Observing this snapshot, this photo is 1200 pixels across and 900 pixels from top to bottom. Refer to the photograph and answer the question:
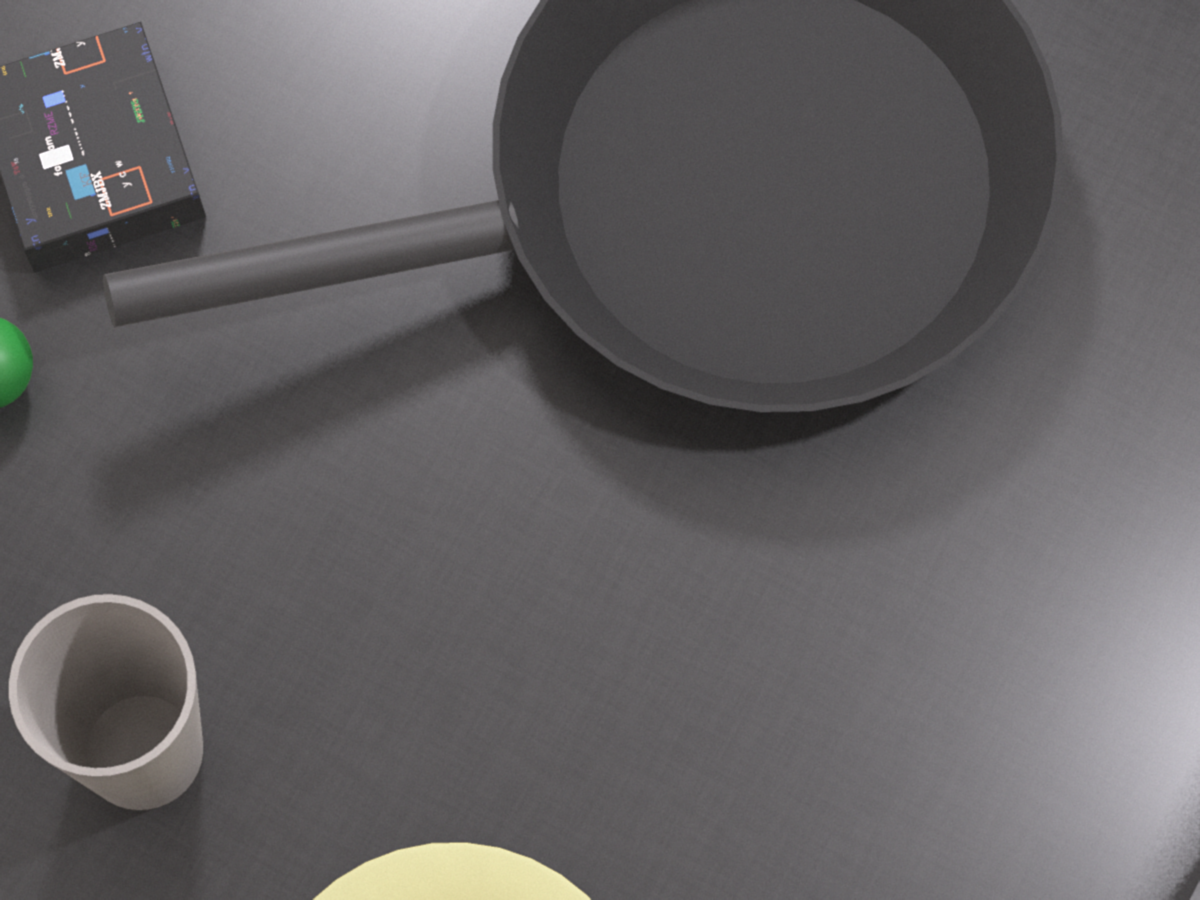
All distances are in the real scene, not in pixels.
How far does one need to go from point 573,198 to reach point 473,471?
129 millimetres

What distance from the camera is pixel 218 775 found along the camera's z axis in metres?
1.38

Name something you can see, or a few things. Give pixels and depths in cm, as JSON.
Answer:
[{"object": "pan", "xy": [731, 193], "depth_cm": 145.2}, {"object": "cup", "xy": [111, 699], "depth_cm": 137.8}]

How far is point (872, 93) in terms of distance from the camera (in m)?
1.47

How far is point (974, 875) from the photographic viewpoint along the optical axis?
53.60 inches

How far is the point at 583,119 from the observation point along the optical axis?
4.803 ft

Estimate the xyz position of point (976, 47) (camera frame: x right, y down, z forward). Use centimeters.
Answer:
(16.2, -17.3, 145.3)

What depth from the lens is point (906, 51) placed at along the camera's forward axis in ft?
4.83

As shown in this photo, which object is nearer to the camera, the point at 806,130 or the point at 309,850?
the point at 309,850

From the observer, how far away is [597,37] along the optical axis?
1465mm

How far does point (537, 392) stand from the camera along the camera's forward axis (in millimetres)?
1429

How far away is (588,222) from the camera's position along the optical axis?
1.45m

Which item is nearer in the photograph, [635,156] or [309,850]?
[309,850]

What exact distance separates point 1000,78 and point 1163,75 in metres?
0.08

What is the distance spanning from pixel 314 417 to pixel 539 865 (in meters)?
0.22

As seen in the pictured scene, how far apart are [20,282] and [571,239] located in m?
0.24

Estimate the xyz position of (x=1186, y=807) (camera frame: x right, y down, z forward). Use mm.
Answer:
(238, 145, 1369)
